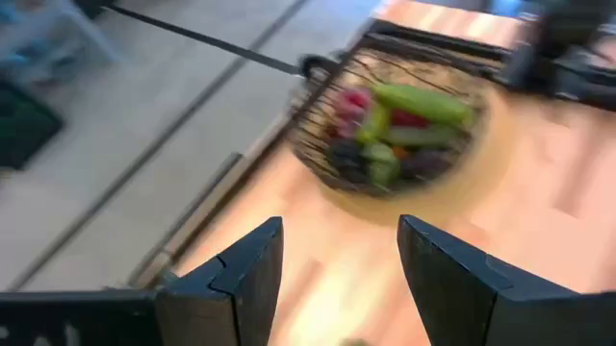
Question: hey which is further back, the spot at pixel (545, 82) or the spot at pixel (160, 76)
Answer: The spot at pixel (160, 76)

Question: Which sits further from the lens, the spot at pixel (537, 220) or the spot at pixel (346, 68)?
Answer: The spot at pixel (346, 68)

Question: Looking at this photo, what's the depth of the spot at pixel (326, 296)?
Answer: 46.9 cm

Question: At what distance from the camera does the spot at pixel (71, 109) appear?
Answer: 238.7 cm

Question: what is distance between the spot at pixel (545, 82) and the spot at pixel (97, 47)
Answer: 334.4 cm

Question: How far is the spot at pixel (97, 47) from where the picture was taken?
Answer: 274.9 cm

